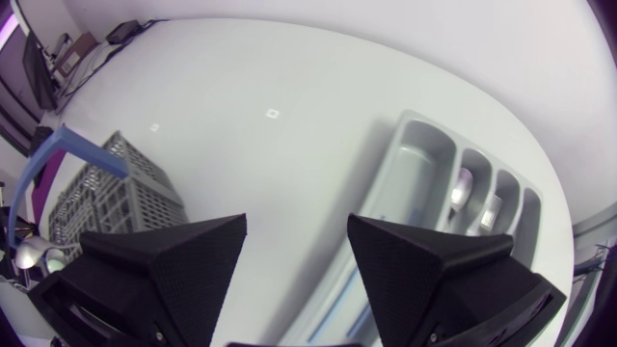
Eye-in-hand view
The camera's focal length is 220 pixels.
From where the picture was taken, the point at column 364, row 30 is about 40 centimeters away.
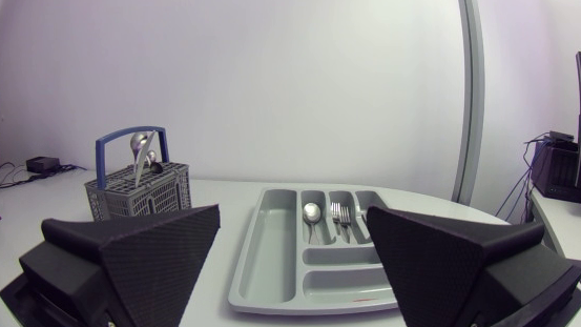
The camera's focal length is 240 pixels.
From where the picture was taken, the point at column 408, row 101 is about 77 centimeters away.
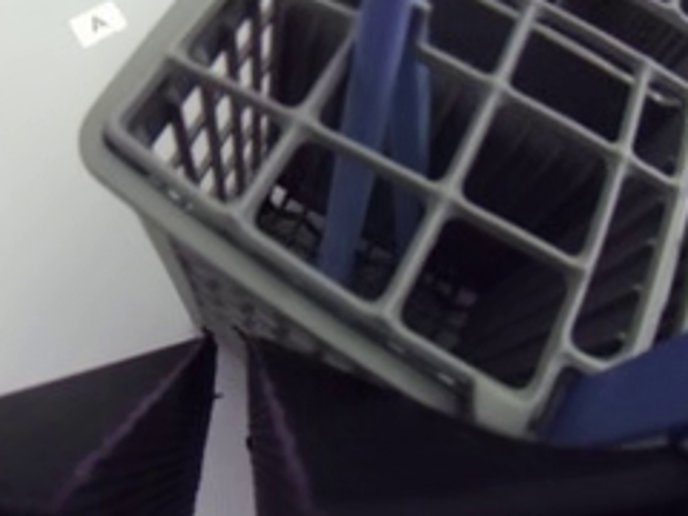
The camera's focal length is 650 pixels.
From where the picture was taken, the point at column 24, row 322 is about 18 centimeters away.
